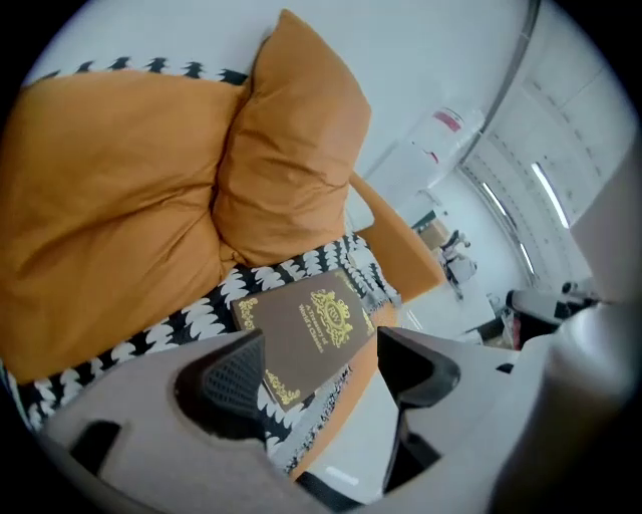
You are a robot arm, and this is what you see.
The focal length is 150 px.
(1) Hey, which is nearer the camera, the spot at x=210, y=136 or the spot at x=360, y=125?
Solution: the spot at x=210, y=136
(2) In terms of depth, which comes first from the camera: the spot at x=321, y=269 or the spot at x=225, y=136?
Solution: the spot at x=225, y=136
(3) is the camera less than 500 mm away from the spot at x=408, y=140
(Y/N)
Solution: N
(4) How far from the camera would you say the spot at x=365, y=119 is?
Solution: 351 mm
